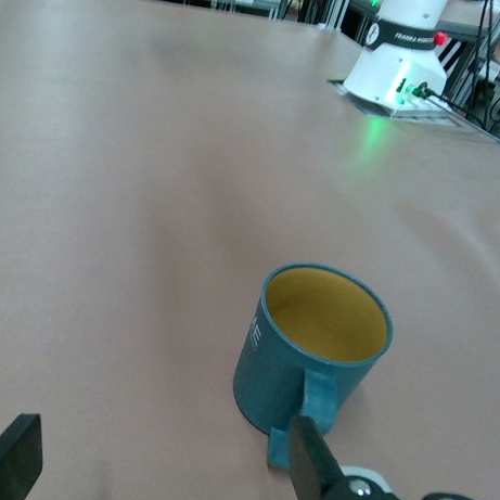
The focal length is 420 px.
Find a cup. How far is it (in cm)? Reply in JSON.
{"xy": [321, 328], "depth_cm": 29.5}
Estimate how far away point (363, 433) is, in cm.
29.4
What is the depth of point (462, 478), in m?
0.279
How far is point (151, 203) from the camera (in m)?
0.468
